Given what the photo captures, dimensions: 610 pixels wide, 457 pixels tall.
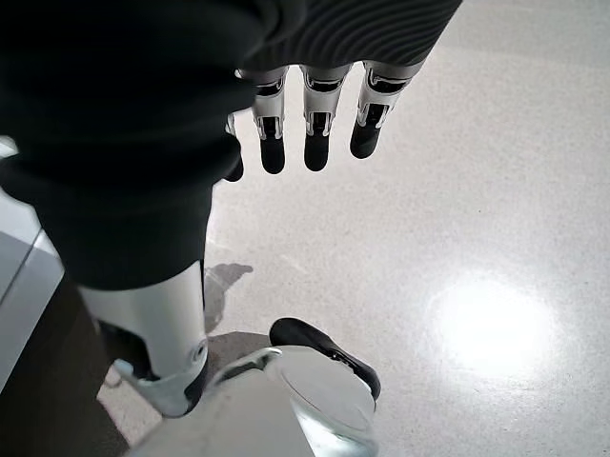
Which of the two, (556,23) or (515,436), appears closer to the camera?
(515,436)

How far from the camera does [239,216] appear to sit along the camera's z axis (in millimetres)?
652

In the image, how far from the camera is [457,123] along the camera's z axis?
0.615 metres

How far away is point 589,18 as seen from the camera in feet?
2.027

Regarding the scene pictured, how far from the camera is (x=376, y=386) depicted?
0.485m

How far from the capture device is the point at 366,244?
1.907ft

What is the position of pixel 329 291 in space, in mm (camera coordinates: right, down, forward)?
(55, 115, 568)

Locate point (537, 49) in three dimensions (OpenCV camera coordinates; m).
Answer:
(0.508, -0.396, 0.620)

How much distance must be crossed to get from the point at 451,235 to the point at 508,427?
12.37 inches

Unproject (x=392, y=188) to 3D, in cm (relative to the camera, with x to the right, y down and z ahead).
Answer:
(19.0, -9.2, 60.6)

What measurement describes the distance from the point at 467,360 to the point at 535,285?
0.175m

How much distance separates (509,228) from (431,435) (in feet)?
1.245

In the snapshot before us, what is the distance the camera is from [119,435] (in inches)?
22.13

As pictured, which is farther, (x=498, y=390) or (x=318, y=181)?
(x=318, y=181)

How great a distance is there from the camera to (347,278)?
56.8 centimetres

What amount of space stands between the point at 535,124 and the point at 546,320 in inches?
14.96

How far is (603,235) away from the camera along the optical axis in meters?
0.503

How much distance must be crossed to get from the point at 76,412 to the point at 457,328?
746 millimetres

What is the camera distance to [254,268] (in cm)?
60.9

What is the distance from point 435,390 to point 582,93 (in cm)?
64.8
